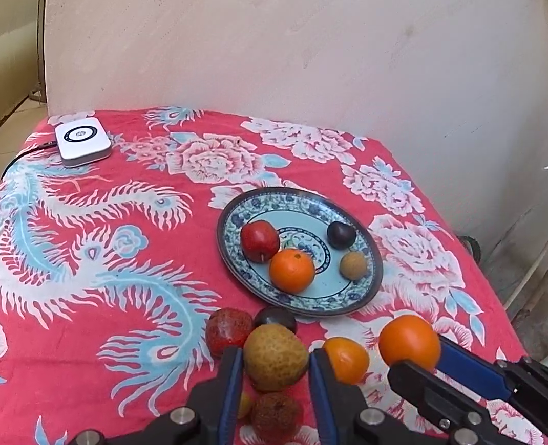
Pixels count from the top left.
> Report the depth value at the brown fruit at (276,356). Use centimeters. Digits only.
10.2
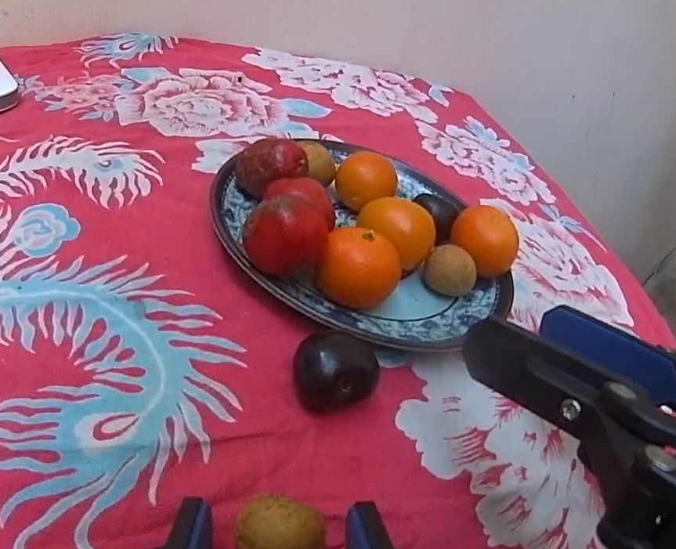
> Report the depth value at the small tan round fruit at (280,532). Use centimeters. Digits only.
10.6
